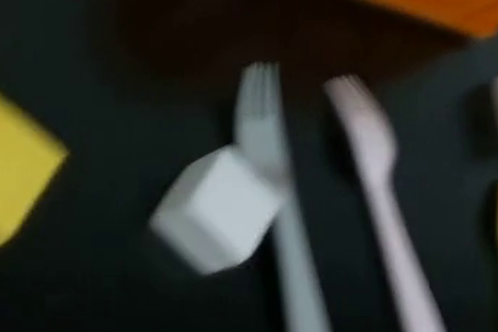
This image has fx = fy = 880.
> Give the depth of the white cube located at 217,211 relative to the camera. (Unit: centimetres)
35.2 cm
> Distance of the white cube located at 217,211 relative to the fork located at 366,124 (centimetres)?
13.6 cm
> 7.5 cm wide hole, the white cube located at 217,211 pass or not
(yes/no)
yes
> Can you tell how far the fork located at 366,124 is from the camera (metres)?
0.461 m
